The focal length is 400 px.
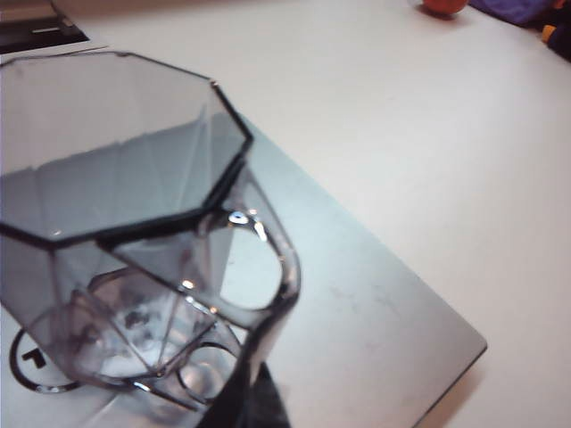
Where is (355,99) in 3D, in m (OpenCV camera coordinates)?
(0.060, -0.111, 0.389)

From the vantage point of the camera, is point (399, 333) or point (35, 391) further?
point (399, 333)

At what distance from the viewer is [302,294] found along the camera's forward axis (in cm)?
20.5

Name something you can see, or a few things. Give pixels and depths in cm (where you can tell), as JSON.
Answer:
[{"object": "laptop lid", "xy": [376, 330], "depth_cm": 19.9}, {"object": "cup", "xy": [117, 223]}]

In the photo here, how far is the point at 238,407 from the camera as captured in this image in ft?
0.269

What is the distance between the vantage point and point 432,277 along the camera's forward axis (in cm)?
25.5

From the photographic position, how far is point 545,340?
0.782ft

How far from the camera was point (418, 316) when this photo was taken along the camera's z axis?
8.26 inches

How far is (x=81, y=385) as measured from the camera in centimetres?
15.9

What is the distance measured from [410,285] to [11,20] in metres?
0.426

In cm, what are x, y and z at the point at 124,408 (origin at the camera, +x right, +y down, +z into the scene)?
(-6.5, 7.4, 15.6)

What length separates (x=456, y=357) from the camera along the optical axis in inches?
7.79

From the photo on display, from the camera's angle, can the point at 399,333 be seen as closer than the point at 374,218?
Yes

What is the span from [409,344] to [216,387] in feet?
0.306

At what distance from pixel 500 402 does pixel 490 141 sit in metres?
0.252

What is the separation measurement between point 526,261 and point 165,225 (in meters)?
0.270

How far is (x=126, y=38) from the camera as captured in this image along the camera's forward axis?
0.387 m
